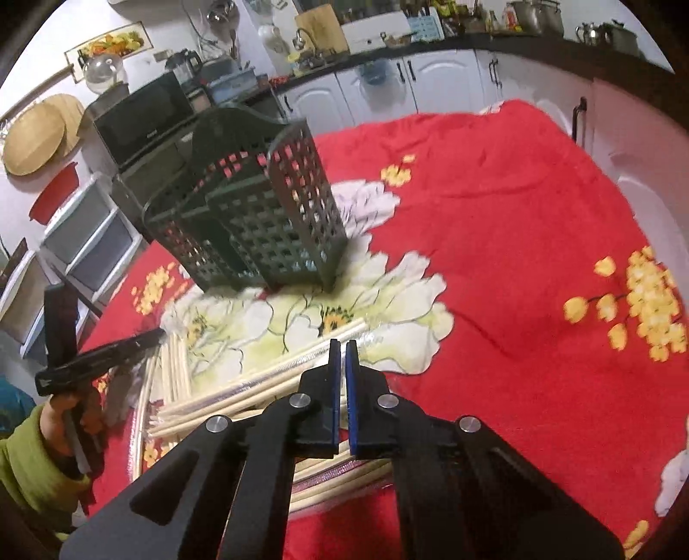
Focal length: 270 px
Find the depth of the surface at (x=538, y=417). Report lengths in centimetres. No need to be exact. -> 10 centimetres
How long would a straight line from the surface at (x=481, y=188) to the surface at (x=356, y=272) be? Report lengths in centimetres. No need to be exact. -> 15 centimetres
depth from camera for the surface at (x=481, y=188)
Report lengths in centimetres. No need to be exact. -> 22 centimetres
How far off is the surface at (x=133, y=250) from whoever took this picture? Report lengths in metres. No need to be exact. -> 0.79 metres
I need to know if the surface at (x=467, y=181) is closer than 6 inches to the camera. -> No
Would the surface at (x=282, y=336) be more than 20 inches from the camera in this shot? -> No
